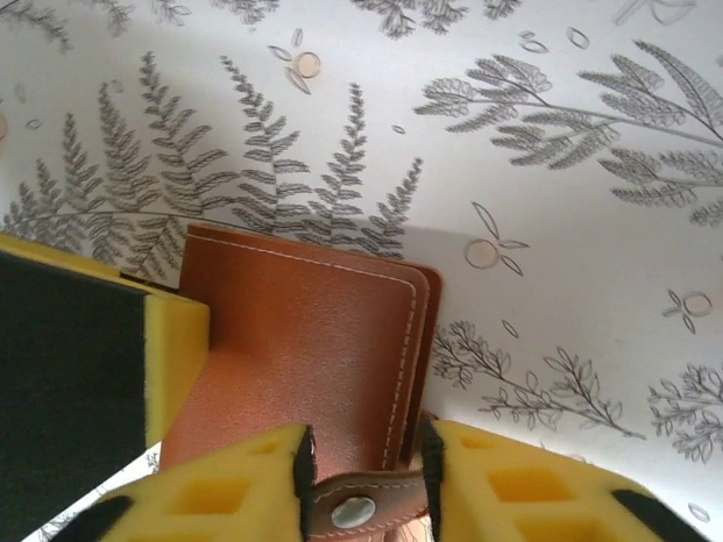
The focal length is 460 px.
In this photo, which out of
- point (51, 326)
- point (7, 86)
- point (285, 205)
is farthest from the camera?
point (7, 86)

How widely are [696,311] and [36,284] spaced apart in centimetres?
14.2

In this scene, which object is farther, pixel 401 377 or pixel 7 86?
pixel 7 86

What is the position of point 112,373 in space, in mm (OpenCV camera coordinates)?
(-50, 21, 92)

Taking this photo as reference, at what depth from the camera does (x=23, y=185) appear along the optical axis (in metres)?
0.17

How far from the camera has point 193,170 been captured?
0.14m

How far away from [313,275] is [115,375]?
0.165 feet

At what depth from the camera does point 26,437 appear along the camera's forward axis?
8.2cm

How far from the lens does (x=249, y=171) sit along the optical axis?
0.14 metres

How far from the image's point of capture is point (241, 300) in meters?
0.13

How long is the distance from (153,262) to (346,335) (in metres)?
0.08

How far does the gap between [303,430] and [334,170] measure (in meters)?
0.07

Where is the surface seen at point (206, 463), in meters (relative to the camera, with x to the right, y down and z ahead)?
(-0.025, 0.031, 0.072)

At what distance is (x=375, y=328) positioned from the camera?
0.11m

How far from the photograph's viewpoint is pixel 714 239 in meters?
0.11

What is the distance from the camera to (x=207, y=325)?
5.07 inches

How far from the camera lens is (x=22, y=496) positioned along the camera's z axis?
0.272ft

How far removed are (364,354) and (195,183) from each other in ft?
0.26

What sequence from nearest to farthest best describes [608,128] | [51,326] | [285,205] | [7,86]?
1. [51,326]
2. [608,128]
3. [285,205]
4. [7,86]

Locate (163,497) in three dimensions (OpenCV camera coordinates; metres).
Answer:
(-0.028, 0.031, 0.063)

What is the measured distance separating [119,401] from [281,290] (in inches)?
1.83

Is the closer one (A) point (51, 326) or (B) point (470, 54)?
(A) point (51, 326)

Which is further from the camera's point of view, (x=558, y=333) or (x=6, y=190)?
(x=6, y=190)
